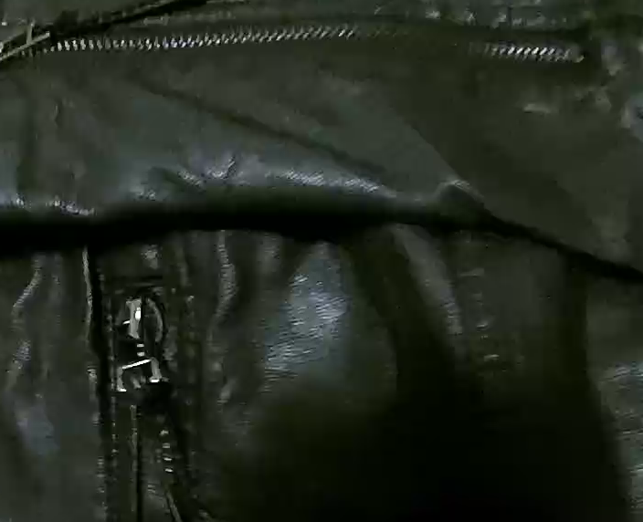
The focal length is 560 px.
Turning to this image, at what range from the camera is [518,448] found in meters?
0.136

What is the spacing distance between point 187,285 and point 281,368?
0.036 m

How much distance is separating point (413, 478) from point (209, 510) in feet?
0.186

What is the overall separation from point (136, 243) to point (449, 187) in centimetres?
9.1

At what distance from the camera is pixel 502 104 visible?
0.160 m

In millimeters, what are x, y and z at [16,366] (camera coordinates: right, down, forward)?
(-95, 30, 153)

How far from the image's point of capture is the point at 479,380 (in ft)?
0.462

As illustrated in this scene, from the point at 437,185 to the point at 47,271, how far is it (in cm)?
12.0

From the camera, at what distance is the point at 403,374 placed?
0.472 feet

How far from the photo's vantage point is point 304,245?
0.158m

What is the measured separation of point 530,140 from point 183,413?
0.129 m

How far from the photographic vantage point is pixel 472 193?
0.151 metres

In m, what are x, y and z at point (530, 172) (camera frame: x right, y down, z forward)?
(0.060, -0.028, 0.154)

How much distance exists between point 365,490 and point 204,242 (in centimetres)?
8.2

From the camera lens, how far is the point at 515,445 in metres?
0.137

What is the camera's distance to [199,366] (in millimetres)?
148

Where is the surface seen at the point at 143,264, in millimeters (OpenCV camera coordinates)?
(-52, 0, 159)

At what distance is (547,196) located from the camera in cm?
15.2
